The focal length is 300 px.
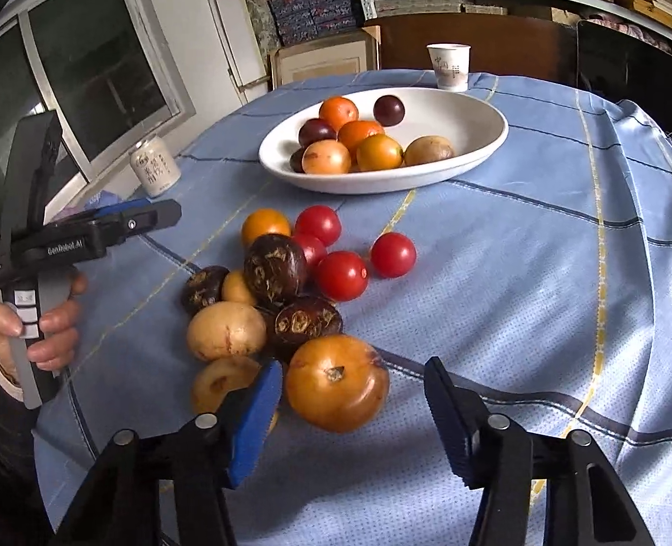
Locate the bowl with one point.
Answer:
(474,150)

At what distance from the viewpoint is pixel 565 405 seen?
9.5cm

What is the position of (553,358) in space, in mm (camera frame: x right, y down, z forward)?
(111, 43, 119)

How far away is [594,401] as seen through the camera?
0.301ft

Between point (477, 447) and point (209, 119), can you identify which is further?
point (209, 119)

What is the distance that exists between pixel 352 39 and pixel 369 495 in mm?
1541

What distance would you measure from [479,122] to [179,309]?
34.1cm

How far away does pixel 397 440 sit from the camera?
0.387 ft

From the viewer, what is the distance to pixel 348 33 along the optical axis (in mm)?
1092

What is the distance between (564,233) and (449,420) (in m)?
0.17

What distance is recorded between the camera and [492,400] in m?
0.12

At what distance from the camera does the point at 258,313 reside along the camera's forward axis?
16.2cm

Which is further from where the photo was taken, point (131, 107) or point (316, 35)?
point (316, 35)

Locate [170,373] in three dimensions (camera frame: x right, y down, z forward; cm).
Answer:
(-11.2, 6.5, 17.0)

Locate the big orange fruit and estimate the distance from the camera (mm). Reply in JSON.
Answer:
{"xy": [336, 382], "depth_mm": 114}

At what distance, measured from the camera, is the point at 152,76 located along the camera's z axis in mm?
1009

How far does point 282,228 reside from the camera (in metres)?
0.20

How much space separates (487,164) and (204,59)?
5.065 feet

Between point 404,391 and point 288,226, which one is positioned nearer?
point 404,391
